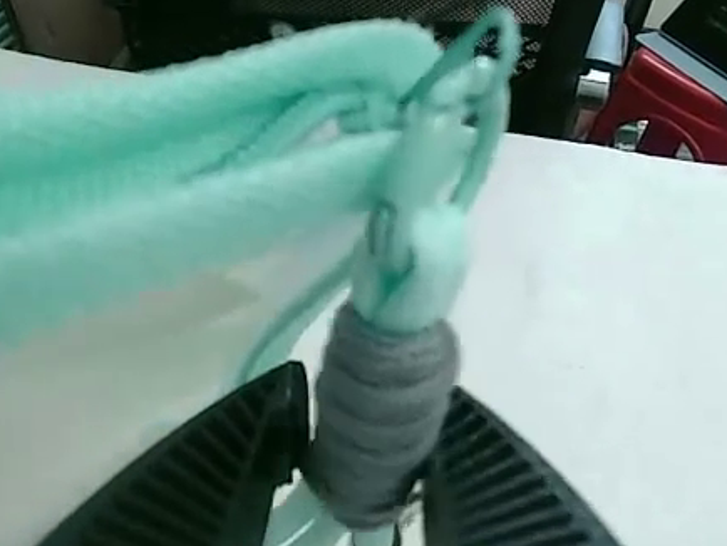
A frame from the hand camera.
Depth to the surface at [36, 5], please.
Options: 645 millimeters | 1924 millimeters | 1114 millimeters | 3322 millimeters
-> 1114 millimeters
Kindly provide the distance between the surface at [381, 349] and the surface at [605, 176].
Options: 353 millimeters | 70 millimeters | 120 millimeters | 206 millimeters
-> 353 millimeters
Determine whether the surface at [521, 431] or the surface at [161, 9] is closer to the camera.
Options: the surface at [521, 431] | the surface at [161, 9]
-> the surface at [521, 431]
